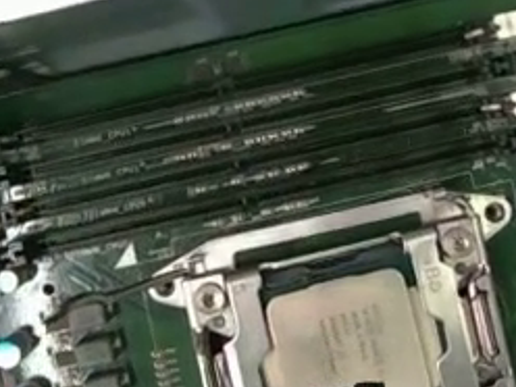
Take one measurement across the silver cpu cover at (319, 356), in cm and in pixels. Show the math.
True size ≈ 8.3 cm
Opposite edges: (201, 382), (501, 318)
Size in the image = √((501 − 201)² + (382 − 318)²) = 307 px
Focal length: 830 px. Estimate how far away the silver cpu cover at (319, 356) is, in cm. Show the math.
Depth = focal length × true size ÷ size in the image = 830 × 8.3 ÷ 307 = 22.4 cm
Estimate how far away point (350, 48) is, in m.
0.230
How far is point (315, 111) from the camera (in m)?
0.229
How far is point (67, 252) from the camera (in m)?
0.230
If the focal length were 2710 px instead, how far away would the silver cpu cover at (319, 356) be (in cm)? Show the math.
Depth = focal length × true size ÷ size in the image = 2710 × 8.3 ÷ 307 = 73.3 cm
